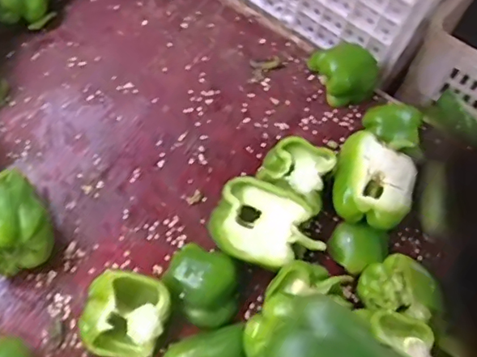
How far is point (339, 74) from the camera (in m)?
0.710
